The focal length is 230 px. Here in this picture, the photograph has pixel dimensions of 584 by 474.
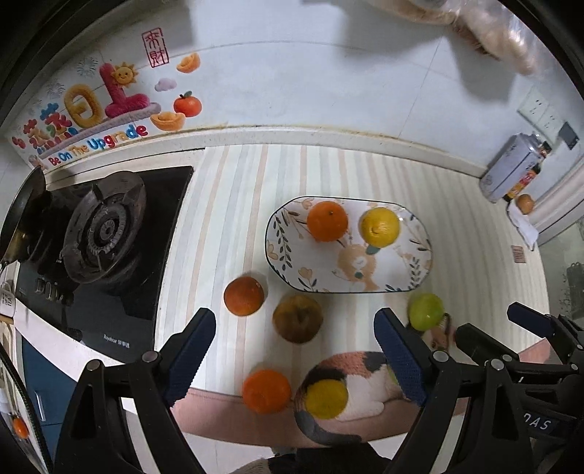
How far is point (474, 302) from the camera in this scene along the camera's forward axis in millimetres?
322

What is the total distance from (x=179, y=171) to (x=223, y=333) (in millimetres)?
336

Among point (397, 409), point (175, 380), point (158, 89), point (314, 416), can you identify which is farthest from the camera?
point (158, 89)

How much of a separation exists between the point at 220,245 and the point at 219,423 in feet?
0.948

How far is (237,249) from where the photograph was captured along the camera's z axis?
35.2 cm

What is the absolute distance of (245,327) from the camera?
0.306 metres

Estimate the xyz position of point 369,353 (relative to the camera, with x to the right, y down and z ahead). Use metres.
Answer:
(0.114, 0.158, 0.294)

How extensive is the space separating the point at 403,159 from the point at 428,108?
145 millimetres

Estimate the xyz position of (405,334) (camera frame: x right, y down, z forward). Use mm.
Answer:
(50, 39, 85)

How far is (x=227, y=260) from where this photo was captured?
0.344 meters

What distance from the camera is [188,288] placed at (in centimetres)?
32.4

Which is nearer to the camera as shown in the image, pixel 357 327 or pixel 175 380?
pixel 175 380

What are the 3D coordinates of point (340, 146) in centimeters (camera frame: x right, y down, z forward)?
(10.1, -21.9, 44.0)

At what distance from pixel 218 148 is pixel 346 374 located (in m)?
0.495

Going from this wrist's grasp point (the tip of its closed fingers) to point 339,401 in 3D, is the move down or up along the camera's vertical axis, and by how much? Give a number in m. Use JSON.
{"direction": "down", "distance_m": 0.157}

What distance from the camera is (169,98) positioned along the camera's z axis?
12.48 inches

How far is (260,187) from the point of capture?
1.309ft

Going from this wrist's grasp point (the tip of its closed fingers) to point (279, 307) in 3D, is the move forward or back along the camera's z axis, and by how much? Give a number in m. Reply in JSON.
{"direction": "forward", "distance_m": 0.144}

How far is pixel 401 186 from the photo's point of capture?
41.5 centimetres

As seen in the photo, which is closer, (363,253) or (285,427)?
(285,427)

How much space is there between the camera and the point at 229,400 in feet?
0.855

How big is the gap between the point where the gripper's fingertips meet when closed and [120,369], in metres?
0.100

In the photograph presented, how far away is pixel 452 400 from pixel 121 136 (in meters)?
0.664

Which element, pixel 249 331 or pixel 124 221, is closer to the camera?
pixel 249 331

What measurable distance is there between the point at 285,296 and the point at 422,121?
437mm

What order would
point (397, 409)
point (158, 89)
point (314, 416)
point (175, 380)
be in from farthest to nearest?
point (158, 89) → point (397, 409) → point (314, 416) → point (175, 380)

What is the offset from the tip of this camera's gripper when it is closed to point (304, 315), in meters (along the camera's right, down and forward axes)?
(0.013, 0.048, 0.133)
